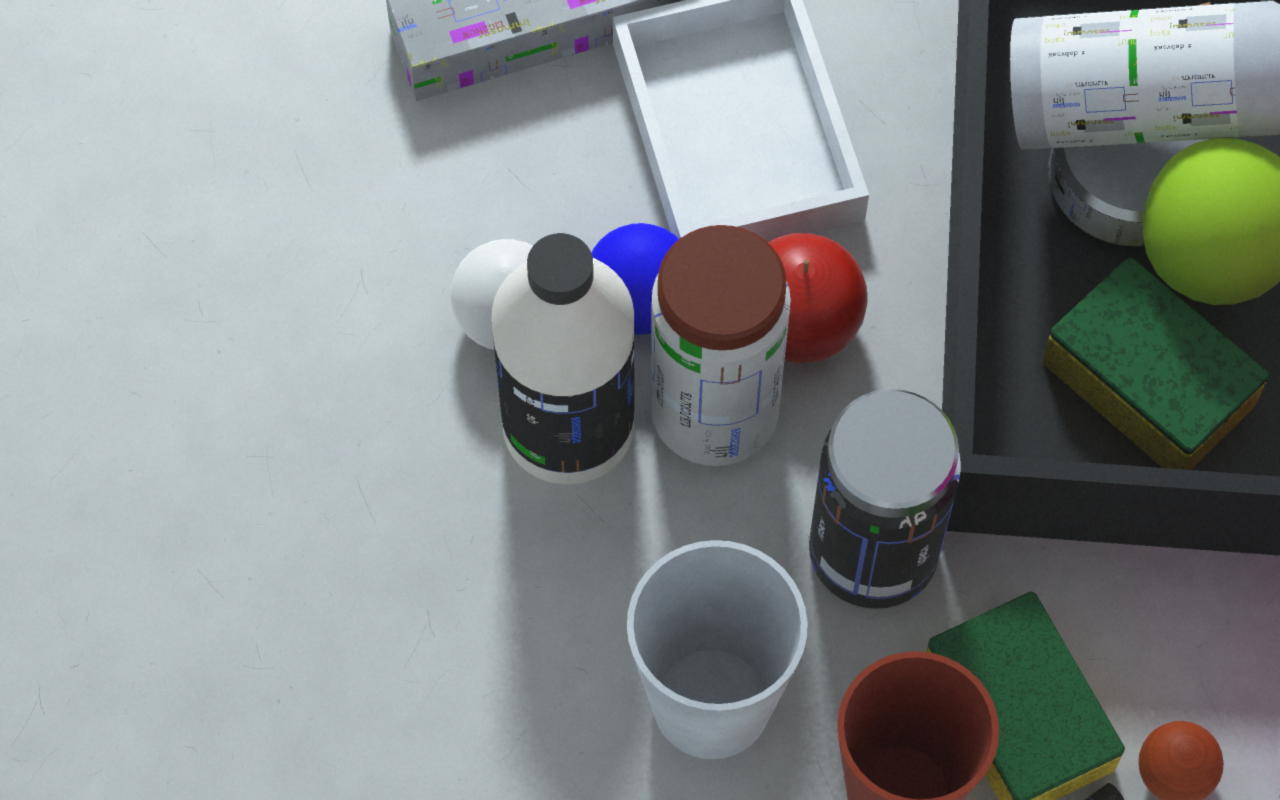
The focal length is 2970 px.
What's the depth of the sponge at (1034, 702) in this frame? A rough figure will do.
5 ft
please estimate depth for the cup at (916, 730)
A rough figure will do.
5 ft
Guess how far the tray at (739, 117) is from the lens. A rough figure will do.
5 ft
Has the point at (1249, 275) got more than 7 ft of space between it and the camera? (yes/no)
no
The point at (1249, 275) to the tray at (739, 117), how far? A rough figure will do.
1 ft
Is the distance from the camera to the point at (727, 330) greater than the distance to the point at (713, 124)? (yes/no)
no
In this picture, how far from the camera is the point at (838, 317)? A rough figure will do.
5 ft
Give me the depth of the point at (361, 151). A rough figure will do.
5 ft
